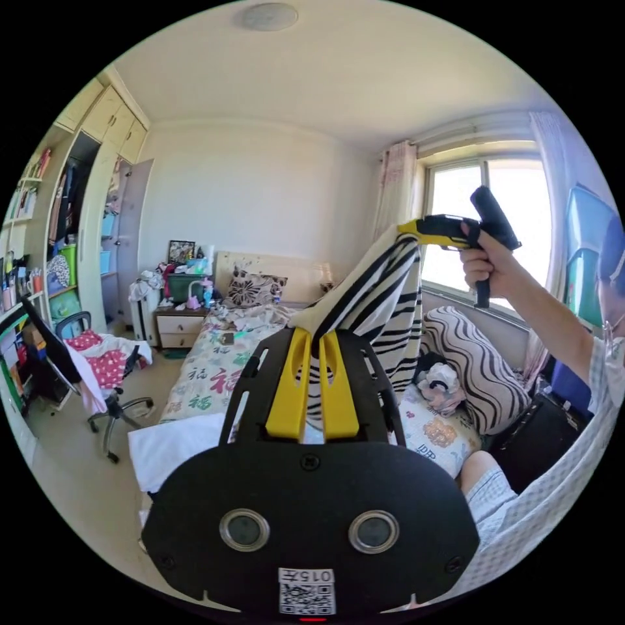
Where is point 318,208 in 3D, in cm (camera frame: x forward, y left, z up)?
(241.2, -4.3, 161.2)

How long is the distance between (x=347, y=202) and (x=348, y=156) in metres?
0.866

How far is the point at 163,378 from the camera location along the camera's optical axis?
1.314m

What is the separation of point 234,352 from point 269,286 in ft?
3.609

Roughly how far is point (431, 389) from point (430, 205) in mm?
2225

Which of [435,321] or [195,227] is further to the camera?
[195,227]

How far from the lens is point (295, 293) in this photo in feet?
8.287

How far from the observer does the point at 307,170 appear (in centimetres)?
216.4

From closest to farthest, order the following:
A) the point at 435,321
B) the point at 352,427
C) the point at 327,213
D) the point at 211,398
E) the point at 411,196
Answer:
the point at 352,427, the point at 211,398, the point at 435,321, the point at 411,196, the point at 327,213

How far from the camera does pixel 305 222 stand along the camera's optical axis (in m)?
2.427

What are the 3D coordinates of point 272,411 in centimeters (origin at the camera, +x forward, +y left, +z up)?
(6.7, 1.7, -3.7)

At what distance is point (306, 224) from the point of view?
2443 millimetres

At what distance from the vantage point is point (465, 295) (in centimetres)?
158.3

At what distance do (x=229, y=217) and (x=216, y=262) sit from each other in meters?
0.628

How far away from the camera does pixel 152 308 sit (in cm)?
158.7

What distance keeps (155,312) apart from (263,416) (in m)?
2.310

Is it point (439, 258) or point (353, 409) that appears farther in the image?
point (439, 258)

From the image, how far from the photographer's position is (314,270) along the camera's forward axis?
2633 millimetres

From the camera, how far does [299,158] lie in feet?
6.755

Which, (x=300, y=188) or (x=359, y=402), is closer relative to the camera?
(x=359, y=402)

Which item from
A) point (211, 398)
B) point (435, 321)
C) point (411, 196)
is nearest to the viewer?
point (211, 398)

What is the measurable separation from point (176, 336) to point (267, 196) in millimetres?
2107

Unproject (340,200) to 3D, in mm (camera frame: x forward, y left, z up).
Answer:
(2470, -387, 1824)
